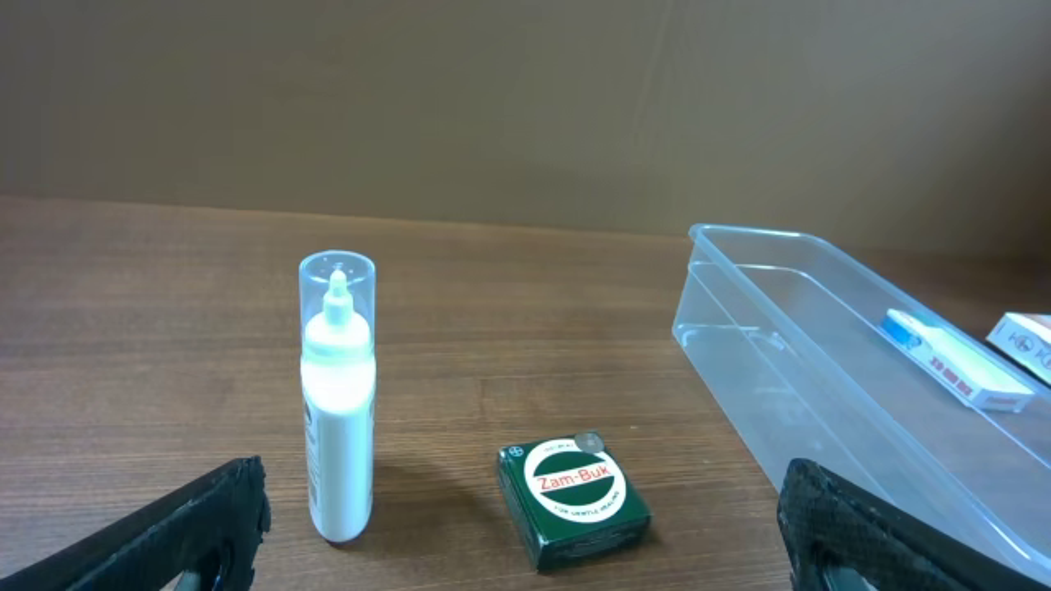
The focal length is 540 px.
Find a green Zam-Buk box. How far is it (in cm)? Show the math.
Pixel: (575, 501)
Endpoints: (556, 438), (592, 556)
Size in the image = √((592 - 556)² + (556 - 438)²) = 123 px
True size ≈ 6.4 cm
Distance from the camera = focal length × true size / size in the image = 540 × 6.4 / 123 = 28.1 cm
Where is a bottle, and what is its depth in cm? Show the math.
Pixel: (337, 273)
Endpoints: (304, 397), (373, 397)
Size in the image = 373 - 304 = 69 px
True size ≈ 2.7 cm
Distance from the camera = focal length × true size / size in the image = 540 × 2.7 / 69 = 21.1 cm
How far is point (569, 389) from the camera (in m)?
0.39
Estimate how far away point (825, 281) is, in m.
0.45
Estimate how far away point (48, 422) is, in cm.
29.5
